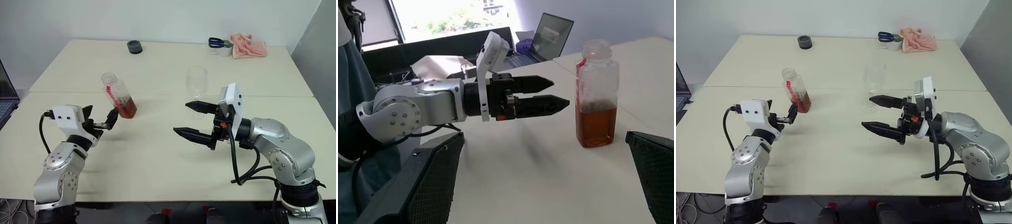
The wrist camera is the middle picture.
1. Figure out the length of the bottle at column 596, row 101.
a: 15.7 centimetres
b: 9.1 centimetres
a
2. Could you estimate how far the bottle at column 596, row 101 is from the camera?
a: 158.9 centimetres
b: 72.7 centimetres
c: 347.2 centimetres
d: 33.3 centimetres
d
